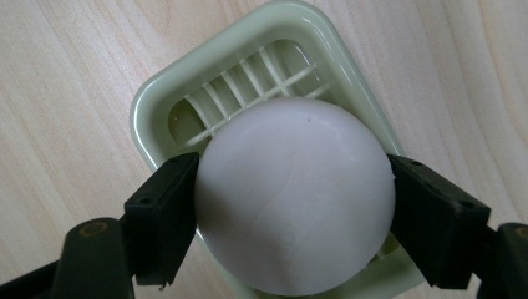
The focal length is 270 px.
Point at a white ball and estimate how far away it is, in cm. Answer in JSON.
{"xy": [294, 191], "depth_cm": 7.1}
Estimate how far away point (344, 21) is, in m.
0.12
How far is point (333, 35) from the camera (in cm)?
8.9
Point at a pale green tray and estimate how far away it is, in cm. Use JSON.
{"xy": [278, 56], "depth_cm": 11.2}
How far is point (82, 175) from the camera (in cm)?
13.6
